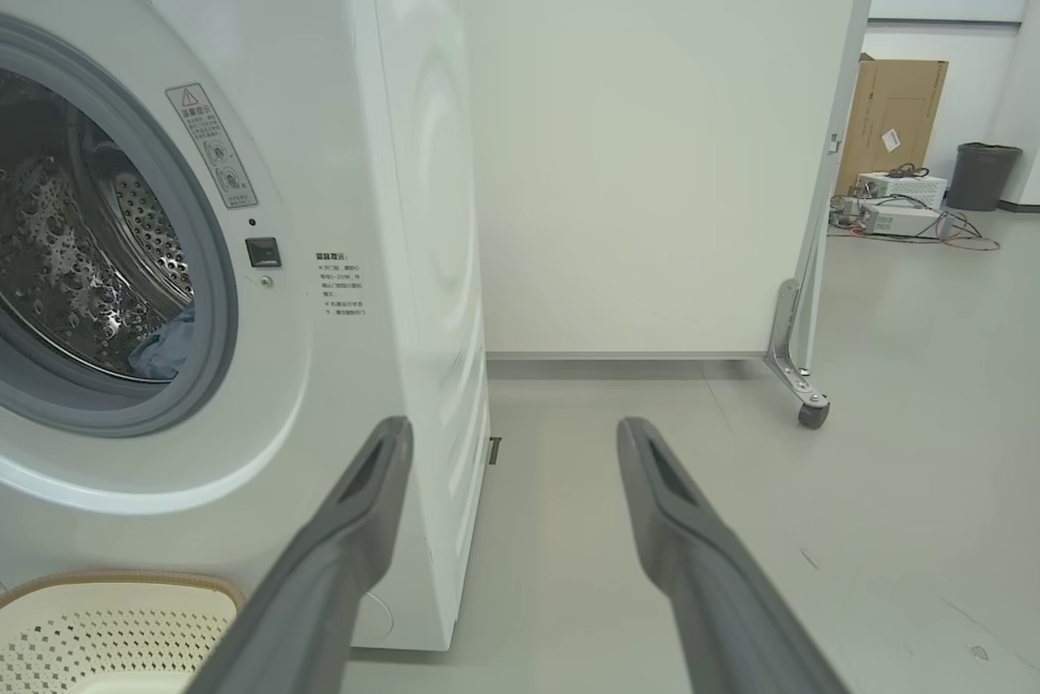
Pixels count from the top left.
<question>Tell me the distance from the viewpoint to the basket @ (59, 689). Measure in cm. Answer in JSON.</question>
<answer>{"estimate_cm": 55.0}</answer>
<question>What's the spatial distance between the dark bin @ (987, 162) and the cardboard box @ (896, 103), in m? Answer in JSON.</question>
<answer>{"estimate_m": 0.453}</answer>
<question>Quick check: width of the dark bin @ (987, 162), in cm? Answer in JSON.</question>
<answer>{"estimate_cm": 20.2}</answer>
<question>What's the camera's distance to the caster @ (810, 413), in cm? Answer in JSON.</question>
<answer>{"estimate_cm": 95.9}</answer>
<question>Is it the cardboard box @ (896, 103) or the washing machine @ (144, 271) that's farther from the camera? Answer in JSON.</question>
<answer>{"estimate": "cardboard box"}</answer>
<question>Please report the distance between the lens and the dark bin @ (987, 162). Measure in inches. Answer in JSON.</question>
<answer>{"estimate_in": 82.9}</answer>
